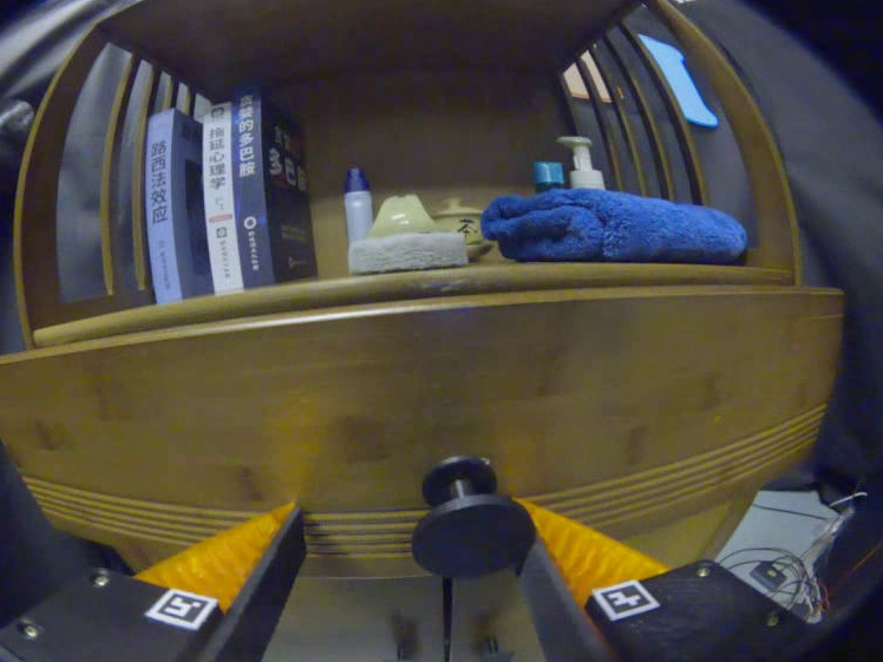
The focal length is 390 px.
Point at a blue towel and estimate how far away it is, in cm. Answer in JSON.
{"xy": [569, 224], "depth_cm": 19.9}
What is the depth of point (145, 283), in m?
0.319
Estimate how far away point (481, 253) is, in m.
0.372
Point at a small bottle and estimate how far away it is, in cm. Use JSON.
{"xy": [360, 198], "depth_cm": 38.5}
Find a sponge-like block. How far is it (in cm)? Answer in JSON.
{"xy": [407, 251], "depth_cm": 20.5}
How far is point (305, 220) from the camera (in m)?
0.458
